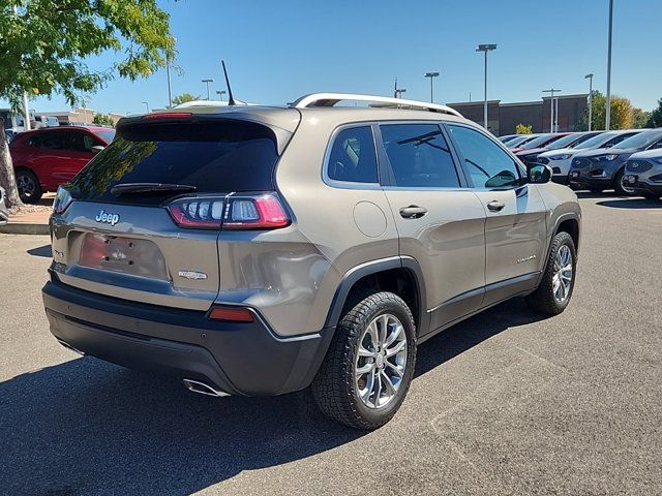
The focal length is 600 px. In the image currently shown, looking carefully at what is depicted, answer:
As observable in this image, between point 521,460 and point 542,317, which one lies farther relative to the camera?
point 542,317

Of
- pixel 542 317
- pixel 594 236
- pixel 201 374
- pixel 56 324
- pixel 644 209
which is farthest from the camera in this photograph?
pixel 644 209

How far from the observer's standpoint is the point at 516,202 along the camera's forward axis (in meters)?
4.64

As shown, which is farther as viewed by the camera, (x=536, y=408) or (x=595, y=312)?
(x=595, y=312)

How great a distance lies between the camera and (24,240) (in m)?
9.70

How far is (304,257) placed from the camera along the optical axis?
287cm

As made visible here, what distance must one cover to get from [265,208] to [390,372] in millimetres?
1330

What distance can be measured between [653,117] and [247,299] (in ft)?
207

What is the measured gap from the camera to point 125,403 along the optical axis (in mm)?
3768

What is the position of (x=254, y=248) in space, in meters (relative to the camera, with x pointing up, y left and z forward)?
(0.00, 0.35, 2.75)

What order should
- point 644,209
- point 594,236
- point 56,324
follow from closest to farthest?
1. point 56,324
2. point 594,236
3. point 644,209

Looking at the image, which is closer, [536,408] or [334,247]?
[334,247]

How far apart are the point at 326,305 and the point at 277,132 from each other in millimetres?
899

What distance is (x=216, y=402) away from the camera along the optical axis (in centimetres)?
379

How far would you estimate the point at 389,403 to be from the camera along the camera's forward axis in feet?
11.3

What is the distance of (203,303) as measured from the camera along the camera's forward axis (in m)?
2.80

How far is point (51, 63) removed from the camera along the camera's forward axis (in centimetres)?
1043

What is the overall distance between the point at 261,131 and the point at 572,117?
8385 cm

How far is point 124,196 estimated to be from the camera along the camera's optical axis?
10.1 feet

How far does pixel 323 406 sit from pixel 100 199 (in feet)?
5.32

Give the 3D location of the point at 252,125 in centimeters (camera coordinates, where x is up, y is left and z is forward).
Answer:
(62, 39, 303)

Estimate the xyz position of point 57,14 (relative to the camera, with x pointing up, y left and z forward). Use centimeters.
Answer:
(400, 469, 1032)

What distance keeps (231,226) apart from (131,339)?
2.57 feet
